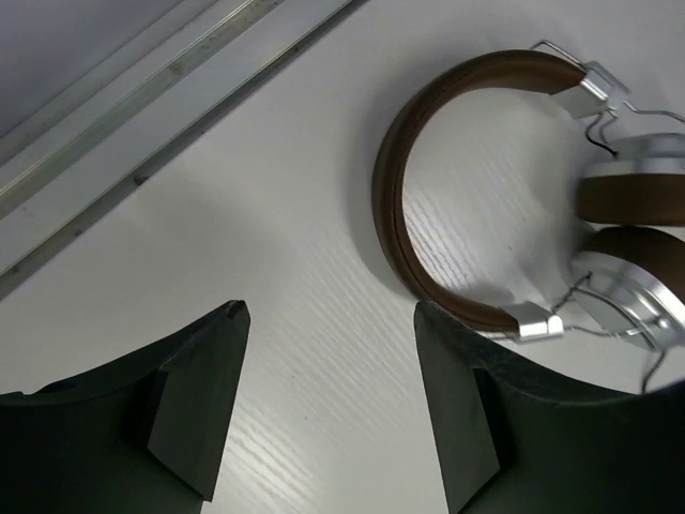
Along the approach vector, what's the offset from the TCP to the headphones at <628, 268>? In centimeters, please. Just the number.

5.4

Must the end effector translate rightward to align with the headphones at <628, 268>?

Yes

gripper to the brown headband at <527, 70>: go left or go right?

right

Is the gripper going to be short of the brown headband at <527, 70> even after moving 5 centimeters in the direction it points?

Yes

